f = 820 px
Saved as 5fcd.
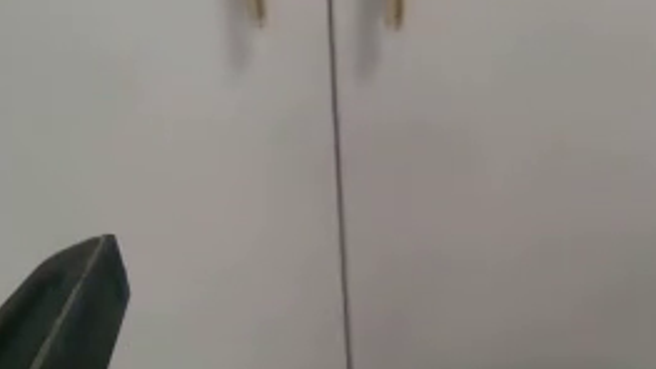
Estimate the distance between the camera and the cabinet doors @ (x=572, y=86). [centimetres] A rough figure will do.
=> roughly 52 centimeters
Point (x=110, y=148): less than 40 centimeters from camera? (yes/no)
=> no
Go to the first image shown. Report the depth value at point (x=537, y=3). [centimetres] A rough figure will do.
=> roughly 49 centimeters
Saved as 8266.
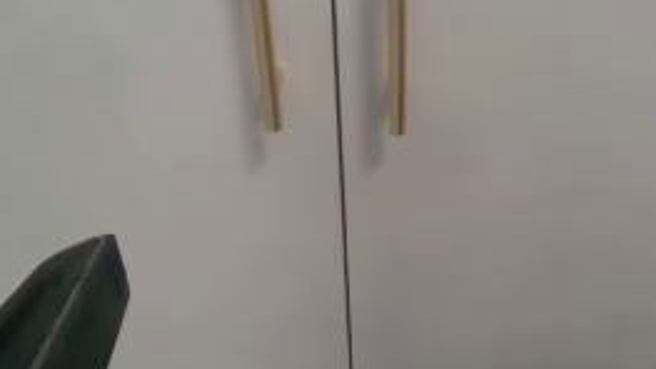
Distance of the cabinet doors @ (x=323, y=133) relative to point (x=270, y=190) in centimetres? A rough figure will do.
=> roughly 6 centimeters
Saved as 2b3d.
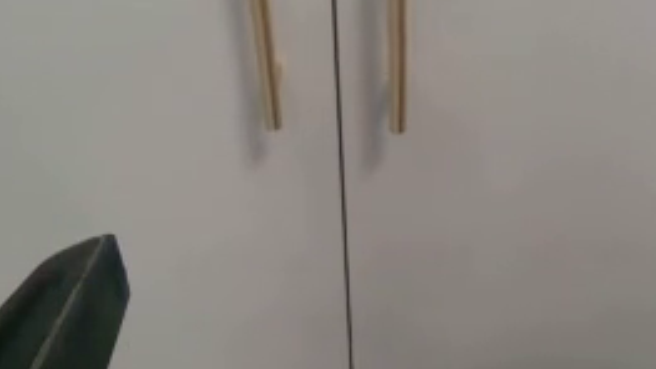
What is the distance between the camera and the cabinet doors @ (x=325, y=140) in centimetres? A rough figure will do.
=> roughly 55 centimeters
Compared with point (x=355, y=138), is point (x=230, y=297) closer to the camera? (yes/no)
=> no
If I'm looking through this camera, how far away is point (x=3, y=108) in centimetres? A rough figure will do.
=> roughly 56 centimeters
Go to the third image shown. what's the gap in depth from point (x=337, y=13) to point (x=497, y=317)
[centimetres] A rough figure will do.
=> roughly 15 centimeters
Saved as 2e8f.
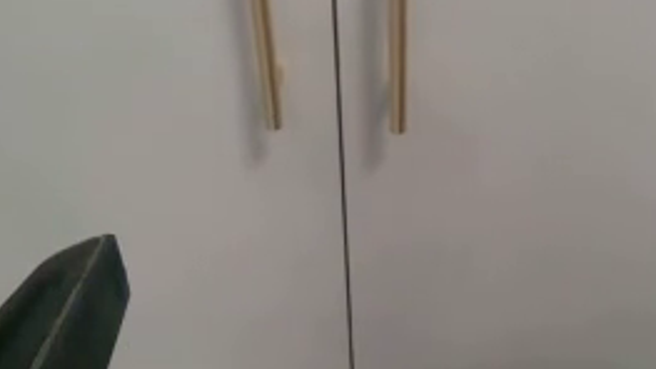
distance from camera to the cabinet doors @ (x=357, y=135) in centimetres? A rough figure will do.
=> roughly 55 centimeters
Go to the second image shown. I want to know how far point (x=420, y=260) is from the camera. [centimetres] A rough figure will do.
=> roughly 61 centimeters
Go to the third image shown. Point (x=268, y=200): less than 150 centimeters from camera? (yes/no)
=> yes
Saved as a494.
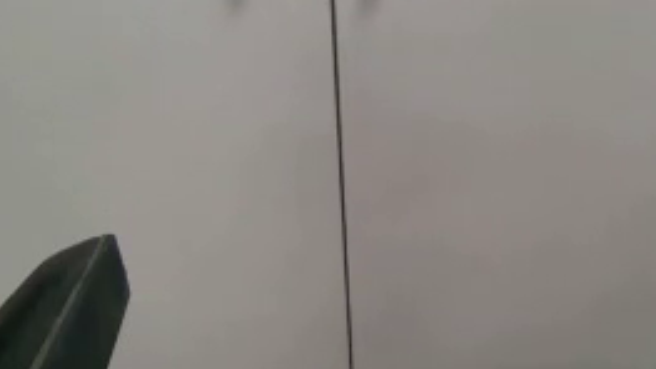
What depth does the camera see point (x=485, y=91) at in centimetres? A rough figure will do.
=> roughly 53 centimeters
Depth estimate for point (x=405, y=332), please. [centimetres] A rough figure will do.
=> roughly 66 centimeters
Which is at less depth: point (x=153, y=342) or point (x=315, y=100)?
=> point (x=315, y=100)
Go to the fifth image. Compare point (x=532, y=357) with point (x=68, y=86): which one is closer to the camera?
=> point (x=68, y=86)
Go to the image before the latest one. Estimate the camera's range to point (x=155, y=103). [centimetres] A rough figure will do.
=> roughly 55 centimeters
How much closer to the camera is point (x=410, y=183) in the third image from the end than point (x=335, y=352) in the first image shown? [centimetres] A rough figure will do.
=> 11 centimeters
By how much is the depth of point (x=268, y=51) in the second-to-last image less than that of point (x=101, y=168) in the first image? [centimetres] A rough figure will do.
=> 8 centimeters
